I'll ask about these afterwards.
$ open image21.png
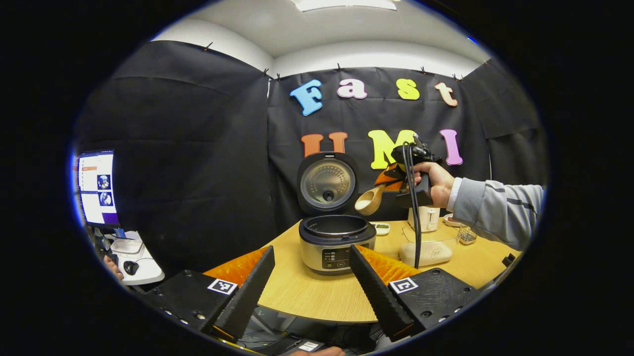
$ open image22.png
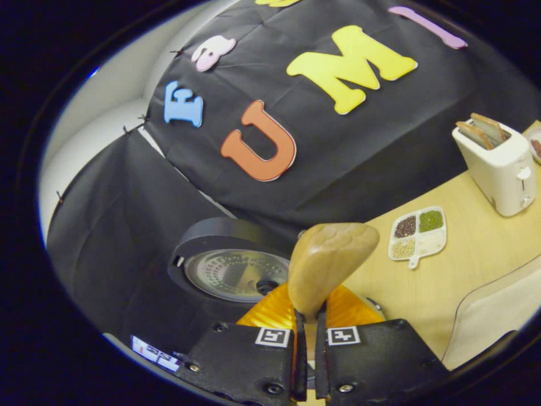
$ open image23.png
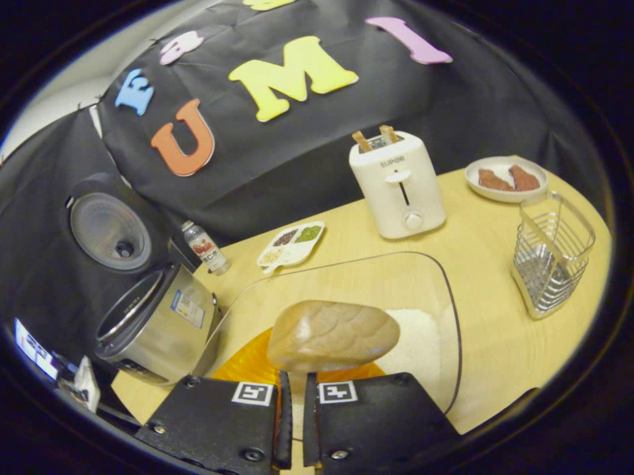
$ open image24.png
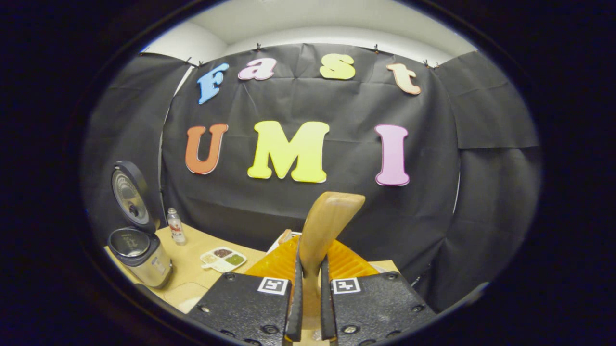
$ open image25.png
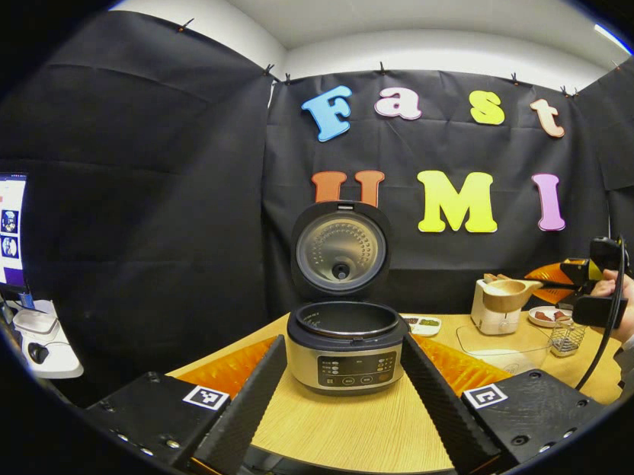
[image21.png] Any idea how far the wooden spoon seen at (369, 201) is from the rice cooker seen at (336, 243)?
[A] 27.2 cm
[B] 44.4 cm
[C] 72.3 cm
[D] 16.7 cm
D
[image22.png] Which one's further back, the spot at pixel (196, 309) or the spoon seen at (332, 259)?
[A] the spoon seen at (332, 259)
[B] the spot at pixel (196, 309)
B
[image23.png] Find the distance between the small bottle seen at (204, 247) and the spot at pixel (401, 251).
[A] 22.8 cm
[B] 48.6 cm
B
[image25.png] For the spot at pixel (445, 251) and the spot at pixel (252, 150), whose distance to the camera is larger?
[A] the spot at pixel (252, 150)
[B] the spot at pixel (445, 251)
A
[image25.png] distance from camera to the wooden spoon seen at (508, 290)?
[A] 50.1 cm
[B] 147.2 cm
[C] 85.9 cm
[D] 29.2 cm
D
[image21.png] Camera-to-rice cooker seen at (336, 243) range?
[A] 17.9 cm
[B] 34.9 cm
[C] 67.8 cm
B
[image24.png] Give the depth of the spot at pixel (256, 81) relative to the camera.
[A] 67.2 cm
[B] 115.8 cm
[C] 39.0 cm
A
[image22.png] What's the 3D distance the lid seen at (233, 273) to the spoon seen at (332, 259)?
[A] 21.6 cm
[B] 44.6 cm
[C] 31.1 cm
A
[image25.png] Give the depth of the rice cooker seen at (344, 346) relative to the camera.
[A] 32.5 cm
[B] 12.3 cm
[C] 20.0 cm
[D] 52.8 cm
A
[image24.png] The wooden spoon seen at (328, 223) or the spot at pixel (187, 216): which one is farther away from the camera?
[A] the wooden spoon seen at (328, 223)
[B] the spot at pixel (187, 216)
B
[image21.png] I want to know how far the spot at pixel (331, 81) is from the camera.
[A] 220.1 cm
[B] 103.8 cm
B
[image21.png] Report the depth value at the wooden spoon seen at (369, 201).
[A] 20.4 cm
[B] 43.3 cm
B
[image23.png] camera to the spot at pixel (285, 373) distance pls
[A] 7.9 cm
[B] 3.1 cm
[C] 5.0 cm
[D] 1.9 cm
A
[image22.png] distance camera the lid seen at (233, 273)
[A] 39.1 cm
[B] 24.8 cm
B
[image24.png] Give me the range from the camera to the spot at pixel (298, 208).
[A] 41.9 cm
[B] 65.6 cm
B
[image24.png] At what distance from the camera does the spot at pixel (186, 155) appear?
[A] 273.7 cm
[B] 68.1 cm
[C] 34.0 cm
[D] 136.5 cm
B
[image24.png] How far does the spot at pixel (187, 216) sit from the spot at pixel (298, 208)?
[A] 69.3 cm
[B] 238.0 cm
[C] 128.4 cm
A
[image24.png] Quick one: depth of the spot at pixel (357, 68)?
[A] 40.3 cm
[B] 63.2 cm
B
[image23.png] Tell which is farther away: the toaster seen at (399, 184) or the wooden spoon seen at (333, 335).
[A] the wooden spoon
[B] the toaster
B
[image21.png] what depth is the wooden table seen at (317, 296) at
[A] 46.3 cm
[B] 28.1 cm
B
